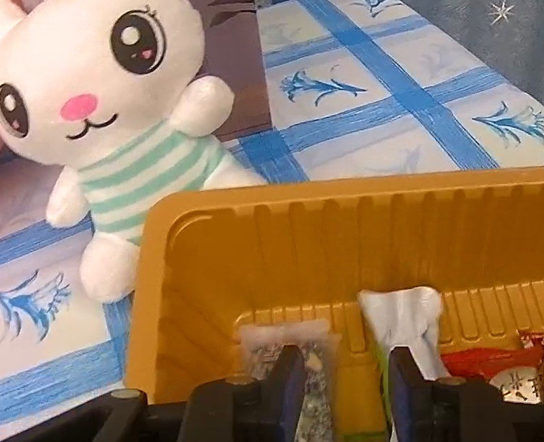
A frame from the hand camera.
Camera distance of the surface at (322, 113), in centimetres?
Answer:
Looks like 37.7 cm.
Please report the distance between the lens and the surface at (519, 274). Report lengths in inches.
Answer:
10.1 in, roughly.
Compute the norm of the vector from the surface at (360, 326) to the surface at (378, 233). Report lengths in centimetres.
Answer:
Around 5.1 cm.
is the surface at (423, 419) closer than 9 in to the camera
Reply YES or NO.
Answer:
YES
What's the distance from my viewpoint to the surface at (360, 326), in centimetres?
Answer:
Depth: 25.9 cm.
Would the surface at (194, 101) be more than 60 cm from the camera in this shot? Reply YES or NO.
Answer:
NO
